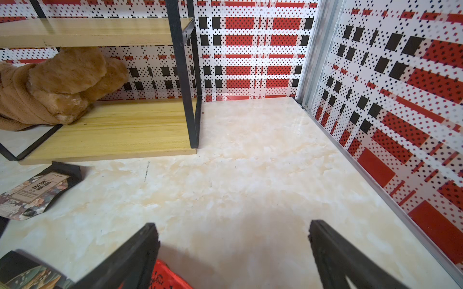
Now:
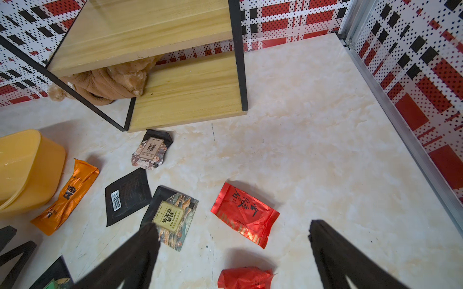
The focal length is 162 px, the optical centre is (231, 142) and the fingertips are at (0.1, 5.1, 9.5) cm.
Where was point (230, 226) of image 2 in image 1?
out of view
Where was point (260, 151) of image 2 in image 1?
[205, 198]
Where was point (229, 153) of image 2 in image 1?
[160, 199]
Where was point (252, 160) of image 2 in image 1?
[190, 210]
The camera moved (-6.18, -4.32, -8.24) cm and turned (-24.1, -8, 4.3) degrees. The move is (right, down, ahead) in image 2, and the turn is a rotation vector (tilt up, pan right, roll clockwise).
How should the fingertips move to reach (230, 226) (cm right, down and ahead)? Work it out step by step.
Match in image 1: out of view, so can't triangulate
Depth ≈ 26.5 cm
Right of the camera ≈ -0.3 cm
Down from the camera ≈ 12.7 cm
Offset = (right, down, depth) - fingertips = (-0.3, 12.7, 26.5) - (0.1, 5.1, 9.5) = (-0.4, 7.6, 17.0) cm
Between the fingers? no
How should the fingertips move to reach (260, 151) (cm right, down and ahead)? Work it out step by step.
Match in image 1: (205, 198)
Lens distortion: small
Corrected for the turn = (205, 198) rotated by (24.1, 8, -4.3) degrees = (230, 128)
Shift in x = 230 - 260 = -30 px
Pixels from centre = 230 - 231 = -1 px
Depth = (focal length * move right - pixels from centre * move ahead) / shift = (162 * (-6.18) - (-1) * (-8.24)) / (-30) = (-1001.16 - 8.24) / (-30) = -1009.4 / (-30) = 33.6 cm
Right of the camera ≈ 6.0 cm
Down from the camera ≈ 1.7 cm
Offset = (right, down, depth) - fingertips = (6.0, 1.7, 33.6) - (0.1, 5.1, 9.5) = (5.9, -3.4, 24.1) cm
Between the fingers? no
